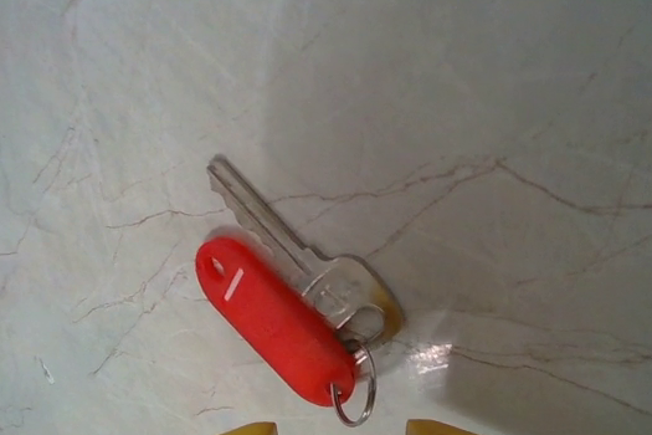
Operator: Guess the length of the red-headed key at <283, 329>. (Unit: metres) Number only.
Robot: 0.05
